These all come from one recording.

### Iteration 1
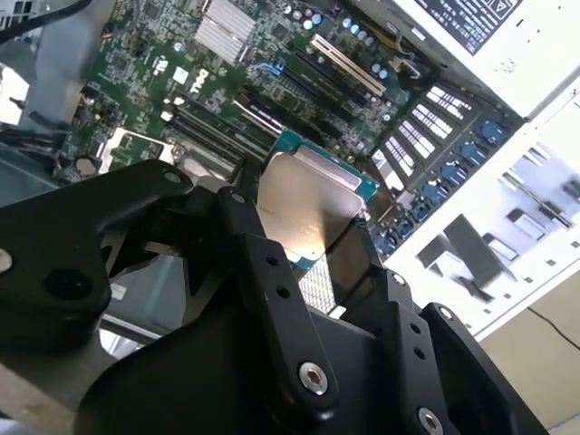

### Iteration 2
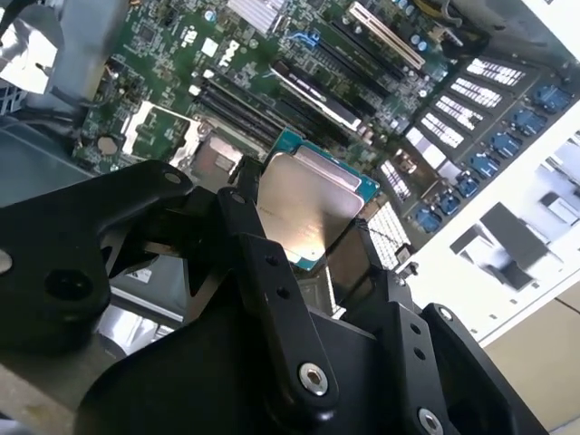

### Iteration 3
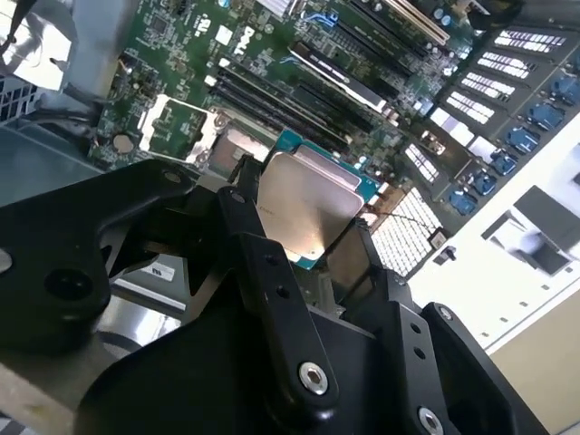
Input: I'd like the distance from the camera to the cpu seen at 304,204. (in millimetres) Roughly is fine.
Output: The distance between the lens and the cpu seen at 304,204 is 142 millimeters.
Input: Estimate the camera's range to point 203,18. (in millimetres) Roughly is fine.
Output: The camera is separated from point 203,18 by 321 millimeters.
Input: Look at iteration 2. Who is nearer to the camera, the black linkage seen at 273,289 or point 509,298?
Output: The nearer to the camera, of the black linkage seen at 273,289 and point 509,298, is the black linkage seen at 273,289.
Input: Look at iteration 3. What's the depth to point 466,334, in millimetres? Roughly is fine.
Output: Point 466,334 lies at roughly 107 millimeters from the camera.
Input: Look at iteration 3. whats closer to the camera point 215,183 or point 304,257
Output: In the comparison between point 215,183 and point 304,257, the closer to the camera is point 215,183.
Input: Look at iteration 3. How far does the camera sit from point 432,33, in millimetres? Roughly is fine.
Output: The estimated depth of point 432,33 from the camera is 316 millimeters.
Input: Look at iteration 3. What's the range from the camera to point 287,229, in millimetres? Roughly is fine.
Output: The range from the camera to point 287,229 is 149 millimeters.
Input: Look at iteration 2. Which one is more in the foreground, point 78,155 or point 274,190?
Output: From the camera's viewpoint, the closer of point 78,155 and point 274,190 is point 274,190.
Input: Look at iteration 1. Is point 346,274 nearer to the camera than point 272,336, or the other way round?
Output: Measured from the camera, the closer of point 272,336 and point 346,274 is point 272,336.
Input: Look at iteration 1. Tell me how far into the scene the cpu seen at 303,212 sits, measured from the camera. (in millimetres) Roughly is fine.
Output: The camera is separated from the cpu seen at 303,212 by 144 millimeters.
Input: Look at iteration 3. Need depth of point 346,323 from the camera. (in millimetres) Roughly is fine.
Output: The camera is separated from point 346,323 by 92 millimeters.
